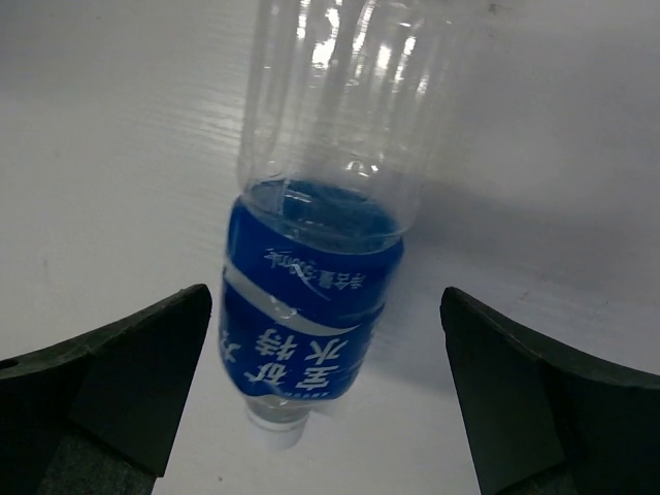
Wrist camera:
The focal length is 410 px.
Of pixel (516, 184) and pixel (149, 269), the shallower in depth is pixel (516, 184).
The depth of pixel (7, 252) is 235 mm.
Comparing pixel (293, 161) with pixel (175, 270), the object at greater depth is pixel (175, 270).
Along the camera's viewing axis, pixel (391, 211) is 175 mm out.
